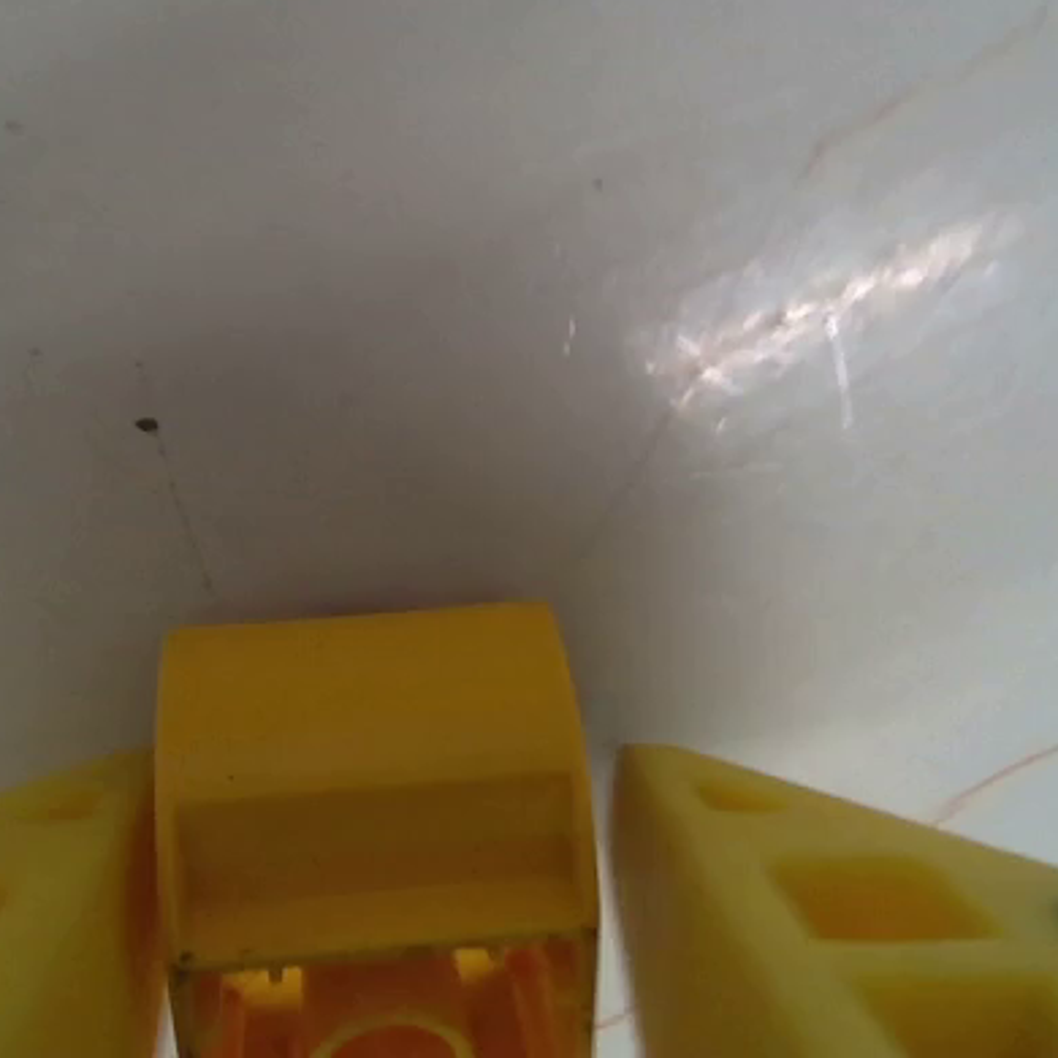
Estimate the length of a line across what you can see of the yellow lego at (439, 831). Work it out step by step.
Actual span ~ 3.1 cm
Endpoints: (158, 831), (592, 831)
Apparent span = 592 - 158 = 434 px
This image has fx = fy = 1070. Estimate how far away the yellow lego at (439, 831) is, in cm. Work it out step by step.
Distance = focal length * actual span / apparent span = 1070 * 3.1 / 434 = 7.6 cm
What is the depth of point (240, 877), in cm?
7.8
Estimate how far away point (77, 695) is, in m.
0.093
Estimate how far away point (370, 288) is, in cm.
8.3
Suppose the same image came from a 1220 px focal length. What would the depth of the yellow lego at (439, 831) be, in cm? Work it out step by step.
Distance = focal length * actual span / apparent span = 1220 * 3.1 / 434 = 8.7 cm
